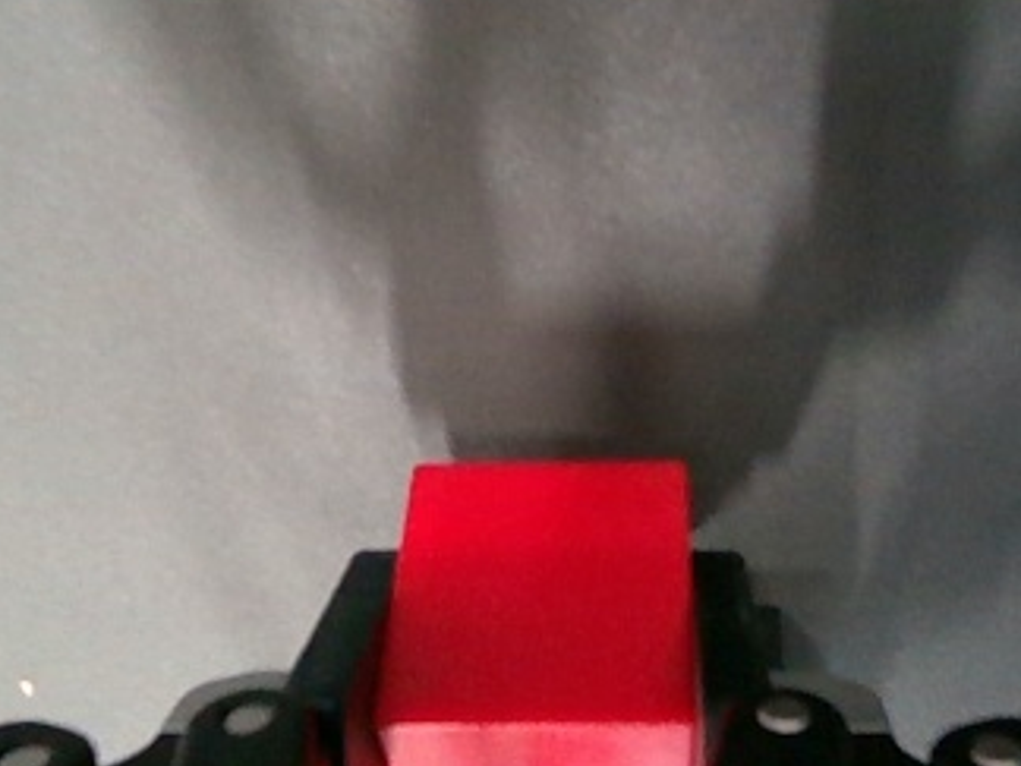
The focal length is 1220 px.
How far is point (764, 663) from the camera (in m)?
0.130
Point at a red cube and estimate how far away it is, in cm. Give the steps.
Location: (540, 717)
Edges: (386, 657), (694, 657)
Apparent span = 694 - 386 = 308 px
True span ≈ 3.4 cm
Distance from the camera = focal length * true span / apparent span = 1220 * 3.4 / 308 = 13.5 cm
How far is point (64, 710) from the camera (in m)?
0.211
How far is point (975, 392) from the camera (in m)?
0.160
